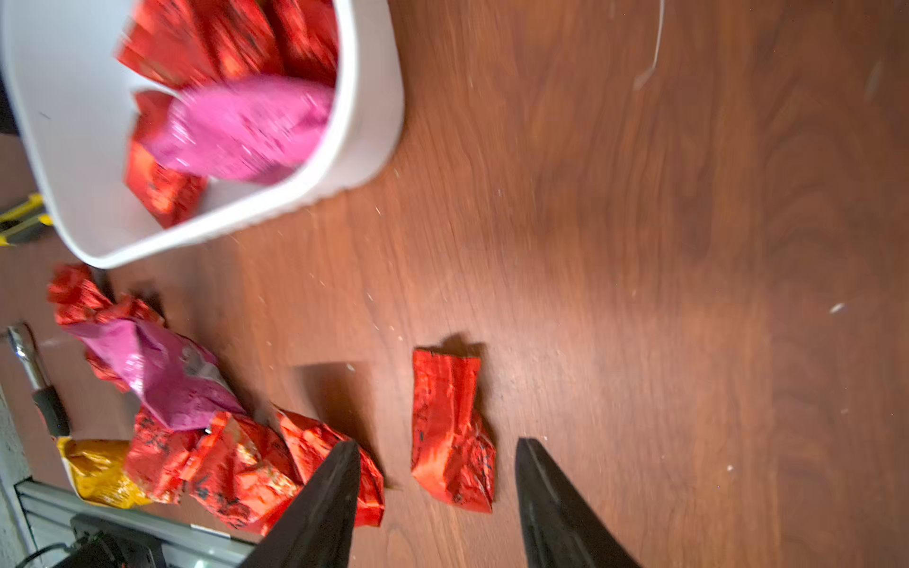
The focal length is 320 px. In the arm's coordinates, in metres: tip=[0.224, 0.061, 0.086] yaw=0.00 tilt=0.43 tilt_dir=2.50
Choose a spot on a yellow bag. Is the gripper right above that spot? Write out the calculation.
Yellow bag: at (93, 458)
Spot straight below the gripper: (496, 347)
Offset right in the image: about -0.338 m
Offset up in the image: about -0.131 m
Image right, in the arm's axes = (cos(yaw), sin(yaw)) = (cos(0.00), sin(0.00)) = (1.000, 0.000)
Image up, in the arm's axes = (-sin(yaw), cos(yaw)) = (0.000, 1.000)
Move = offset right * image right + offset up * image up = -0.338 * (1.000, 0.000) + (-0.131) * (0.000, 1.000) = (-0.338, -0.131) m
New position = tip + move = (0.224, 0.061) + (-0.338, -0.131) = (-0.114, -0.070) m
Distance to move = sqrt((-0.338)^2 + (-0.131)^2) = 0.362 m
Lined up (within 0.02 m)? 0.362 >= 0.02, so no
